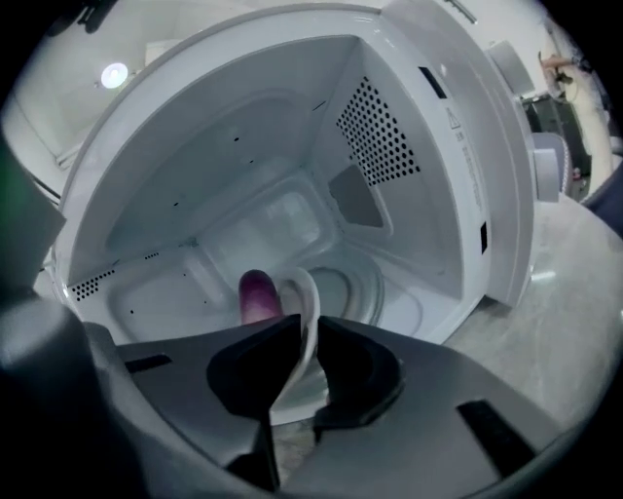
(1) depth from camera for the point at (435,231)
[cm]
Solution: 8.0 cm
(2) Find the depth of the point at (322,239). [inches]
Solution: 12.1 in
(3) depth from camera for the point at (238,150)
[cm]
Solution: 13.8 cm
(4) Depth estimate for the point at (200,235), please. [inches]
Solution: 10.6 in
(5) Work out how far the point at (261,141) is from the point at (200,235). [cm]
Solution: 23.8 cm
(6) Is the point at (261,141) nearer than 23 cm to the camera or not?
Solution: yep
